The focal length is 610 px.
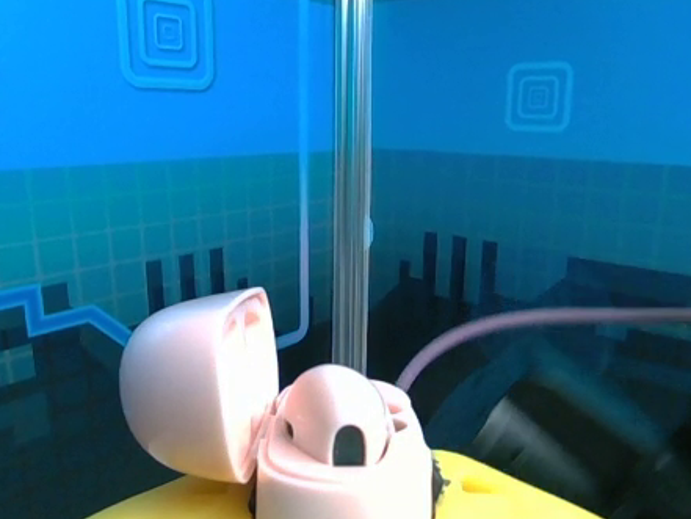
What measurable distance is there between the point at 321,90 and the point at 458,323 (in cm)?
36.2

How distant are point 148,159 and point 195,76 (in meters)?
0.109

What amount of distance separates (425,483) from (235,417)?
0.024m

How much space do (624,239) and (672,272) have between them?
59 mm

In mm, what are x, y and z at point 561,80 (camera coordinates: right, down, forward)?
(238, -197, 676)

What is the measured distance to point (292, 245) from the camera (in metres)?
0.824

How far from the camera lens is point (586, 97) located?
66.2cm

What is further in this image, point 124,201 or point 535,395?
point 124,201

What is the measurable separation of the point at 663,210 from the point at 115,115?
22.32 inches

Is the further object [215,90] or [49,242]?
[215,90]

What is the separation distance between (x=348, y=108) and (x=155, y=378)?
0.790 metres

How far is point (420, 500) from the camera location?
7.0 cm

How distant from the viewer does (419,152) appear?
0.808m

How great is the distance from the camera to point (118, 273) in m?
0.632

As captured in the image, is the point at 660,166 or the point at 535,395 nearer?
the point at 535,395

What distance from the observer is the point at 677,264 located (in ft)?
2.075

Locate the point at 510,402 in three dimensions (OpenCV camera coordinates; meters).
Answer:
(0.056, 0.048, 0.207)

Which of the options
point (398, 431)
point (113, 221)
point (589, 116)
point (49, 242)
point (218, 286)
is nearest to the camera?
point (398, 431)

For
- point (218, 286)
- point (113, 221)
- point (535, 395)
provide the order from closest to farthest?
point (535, 395) → point (113, 221) → point (218, 286)

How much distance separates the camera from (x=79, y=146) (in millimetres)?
581

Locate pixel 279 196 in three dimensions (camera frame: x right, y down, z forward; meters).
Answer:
(-0.086, -0.081, 0.794)

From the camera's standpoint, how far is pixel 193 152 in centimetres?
68.2

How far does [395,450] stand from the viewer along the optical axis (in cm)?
7.1
